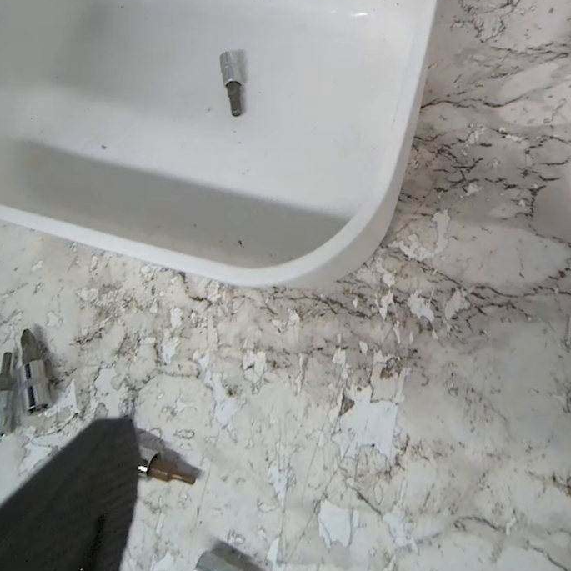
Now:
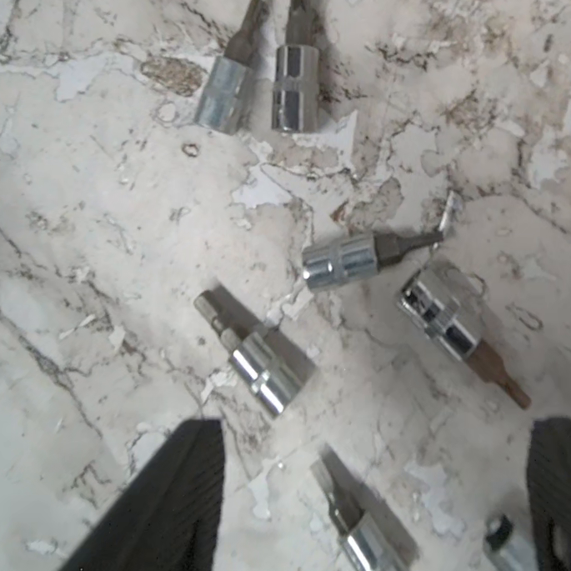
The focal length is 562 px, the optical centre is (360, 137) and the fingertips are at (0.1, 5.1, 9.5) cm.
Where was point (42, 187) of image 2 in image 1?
out of view
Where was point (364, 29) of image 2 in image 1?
[67, 336]
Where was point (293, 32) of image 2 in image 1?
[25, 357]
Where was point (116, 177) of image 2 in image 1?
out of view
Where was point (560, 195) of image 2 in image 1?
[181, 359]
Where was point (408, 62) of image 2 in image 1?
[92, 339]
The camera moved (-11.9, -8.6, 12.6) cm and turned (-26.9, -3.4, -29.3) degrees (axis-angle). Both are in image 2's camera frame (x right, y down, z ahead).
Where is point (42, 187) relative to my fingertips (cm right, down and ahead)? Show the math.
Same point in image 1: out of view, so can't triangulate
Estimated depth: about 15.5 cm
Right of the camera = (x - centre x) * depth / focal length = (42 - 360) * 15.5 / 562 = -8.8 cm
Down from the camera = (y - centre y) * depth / focal length = (187 - 137) * 15.5 / 562 = 1.4 cm
From the fingertips = (right, down, depth) - fingertips = (-8.8, 1.4, 15.5) - (0.1, 5.1, 9.5) = (-8.9, -3.7, 6.0) cm
Between the fingers? no
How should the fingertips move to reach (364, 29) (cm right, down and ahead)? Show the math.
Same point in image 1: (67, 336)
Lens distortion: small
With the camera's turn undone = (67, 336) rotated by (26.9, 3.4, 29.3) degrees = (113, -83)
Disparity in x = 113 - 364 = -251 px
Pixels from centre = 113 - 360 = -247 px
Depth = (focal length * move right - pixels from centre * move ahead) / disparity = (562 * (-11.9) - (-247) * 12.6) / (-251) = (-6687.8 - (-3112.2)) / (-251) = -3575.6 / (-251) = 14.2 cm
Right of the camera = (x - centre x) * depth / focal length = (364 - 360) * 14.2 / 562 = 0.1 cm
Down from the camera = (y - centre y) * depth / focal length = (29 - 137) * 14.2 / 562 = -2.7 cm
From the fingertips = (right, down, depth) - fingertips = (0.1, -2.7, 14.2) - (0.1, 5.1, 9.5) = (0.0, -7.8, 4.7) cm
Between the fingers? no
